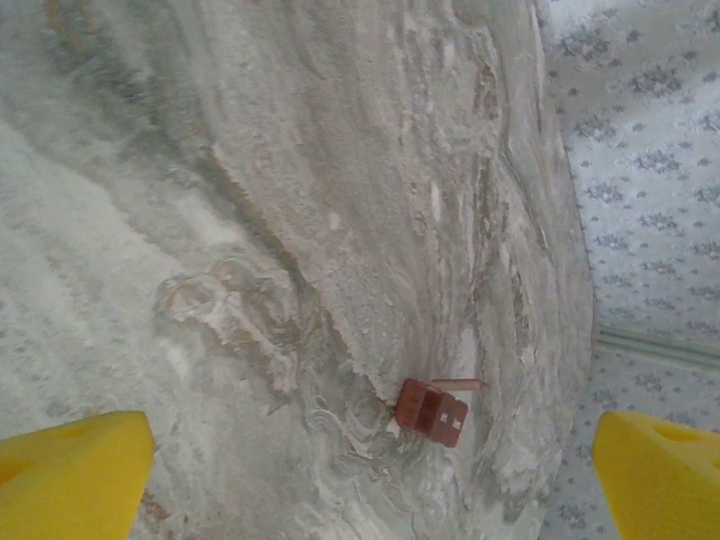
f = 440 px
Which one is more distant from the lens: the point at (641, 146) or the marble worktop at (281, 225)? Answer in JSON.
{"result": "point at (641, 146)"}
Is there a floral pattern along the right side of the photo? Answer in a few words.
Yes, there is.
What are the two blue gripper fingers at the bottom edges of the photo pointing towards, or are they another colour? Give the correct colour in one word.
Yellow
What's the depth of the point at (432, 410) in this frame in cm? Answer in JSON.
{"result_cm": 35.0}
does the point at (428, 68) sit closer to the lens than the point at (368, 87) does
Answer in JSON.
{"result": false}
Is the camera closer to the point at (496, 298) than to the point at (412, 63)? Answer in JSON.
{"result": false}
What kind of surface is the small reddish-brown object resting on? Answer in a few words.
A marble-patterned surface
